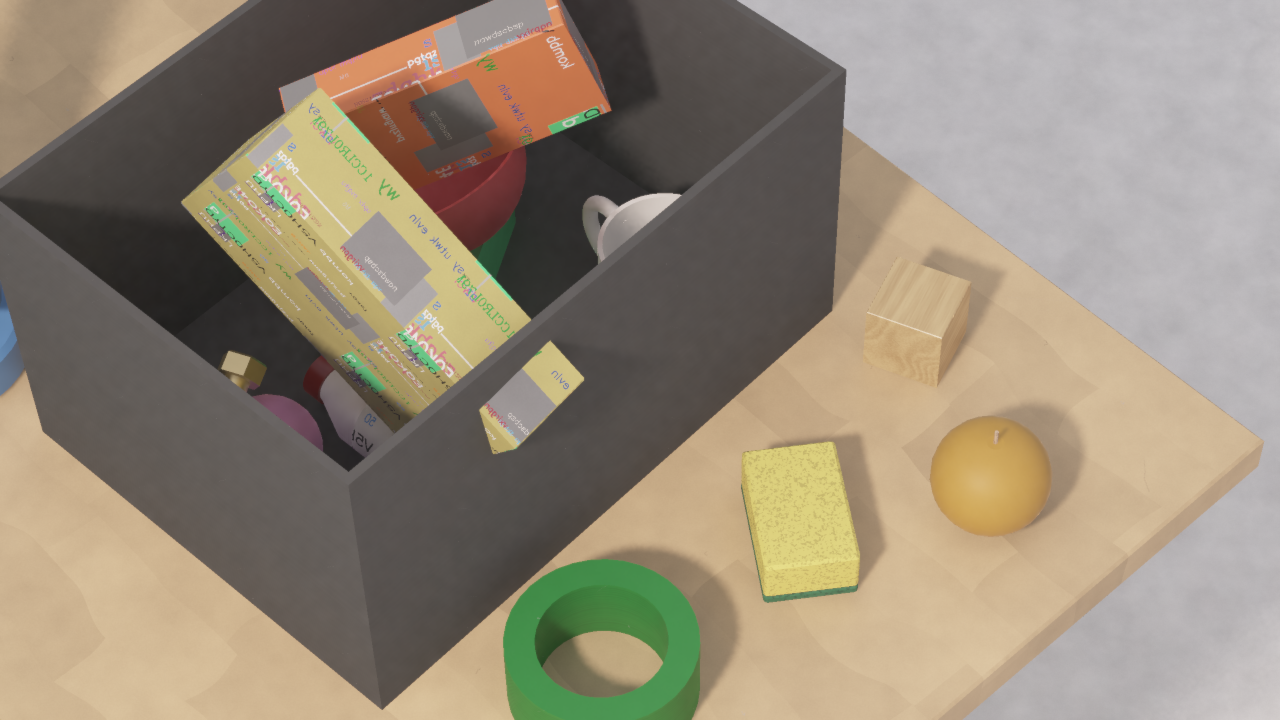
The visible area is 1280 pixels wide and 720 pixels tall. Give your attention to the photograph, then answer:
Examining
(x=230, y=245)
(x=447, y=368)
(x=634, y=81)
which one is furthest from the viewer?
(x=634, y=81)

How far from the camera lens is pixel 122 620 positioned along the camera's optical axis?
1.772 meters

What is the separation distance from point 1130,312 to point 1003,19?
1.378ft

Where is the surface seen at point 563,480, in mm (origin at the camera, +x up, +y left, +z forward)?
(-70, 44, 1748)

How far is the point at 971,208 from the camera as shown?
3074mm

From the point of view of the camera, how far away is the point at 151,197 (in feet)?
5.915

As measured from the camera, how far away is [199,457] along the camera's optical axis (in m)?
1.690

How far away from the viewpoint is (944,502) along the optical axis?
69.80 inches

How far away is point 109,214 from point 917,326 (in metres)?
0.492

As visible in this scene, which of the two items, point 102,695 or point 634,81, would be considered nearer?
point 102,695

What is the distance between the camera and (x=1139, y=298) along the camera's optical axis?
2997 mm

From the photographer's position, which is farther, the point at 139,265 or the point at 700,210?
the point at 139,265

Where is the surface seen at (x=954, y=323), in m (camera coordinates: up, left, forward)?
(0.023, -0.194, 1.854)

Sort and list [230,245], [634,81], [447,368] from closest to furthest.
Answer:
[447,368], [230,245], [634,81]

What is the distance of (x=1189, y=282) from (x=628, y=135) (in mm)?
1203

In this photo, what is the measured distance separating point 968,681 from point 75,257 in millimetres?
580

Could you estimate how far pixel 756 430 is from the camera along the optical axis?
1.853 m

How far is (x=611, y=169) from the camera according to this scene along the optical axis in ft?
6.511

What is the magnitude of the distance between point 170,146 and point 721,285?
13.32 inches

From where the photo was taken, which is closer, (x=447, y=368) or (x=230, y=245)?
(x=447, y=368)

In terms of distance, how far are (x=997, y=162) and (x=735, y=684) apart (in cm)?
146.3

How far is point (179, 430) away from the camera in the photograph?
168.6 centimetres

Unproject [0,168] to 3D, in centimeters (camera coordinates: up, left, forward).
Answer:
(12.7, 42.4, 199.6)
